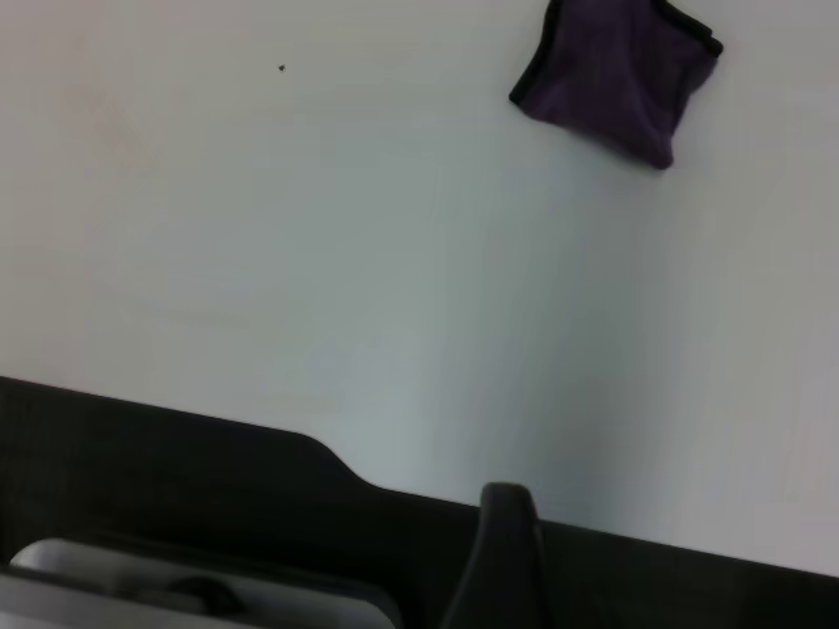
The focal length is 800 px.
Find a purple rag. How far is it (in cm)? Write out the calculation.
Position in the image: (612, 76)
Edge pixels: (541, 34), (688, 98)
Span in pixels = sqrt((688 - 541)**2 + (98 - 34)**2) = 160 px
Actual span ~ 10.6 cm
Depth = focal length * actual span / span in pixels = 800 * 10.6 / 160 = 53.0 cm
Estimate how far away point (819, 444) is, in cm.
52.9
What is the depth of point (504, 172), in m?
0.55
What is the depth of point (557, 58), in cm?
54.3
